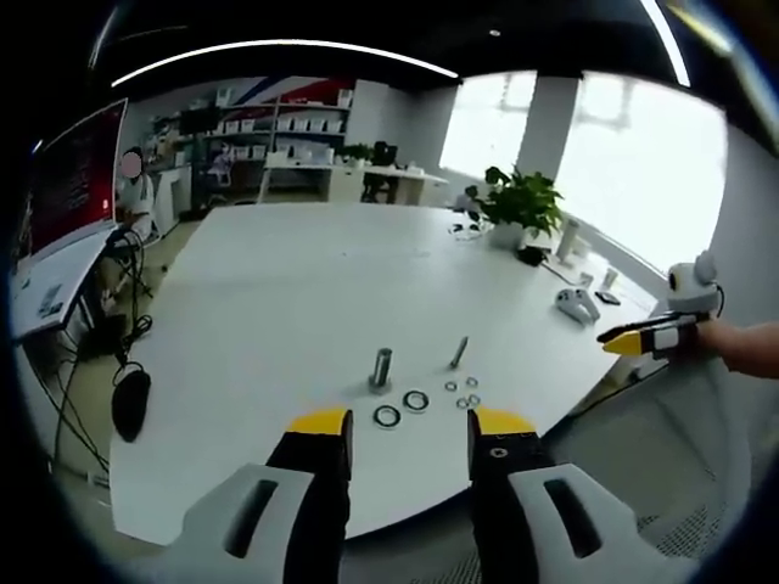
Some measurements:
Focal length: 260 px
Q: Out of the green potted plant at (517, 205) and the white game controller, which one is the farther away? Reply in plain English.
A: The green potted plant is more distant.
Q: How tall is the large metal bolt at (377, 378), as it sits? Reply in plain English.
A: Its top is 0.067 m up.
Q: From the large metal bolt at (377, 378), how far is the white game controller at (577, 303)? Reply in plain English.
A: Somewhere around 0.616 m.
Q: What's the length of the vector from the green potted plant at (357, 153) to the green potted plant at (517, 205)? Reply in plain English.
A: Looks like 2.782 m.
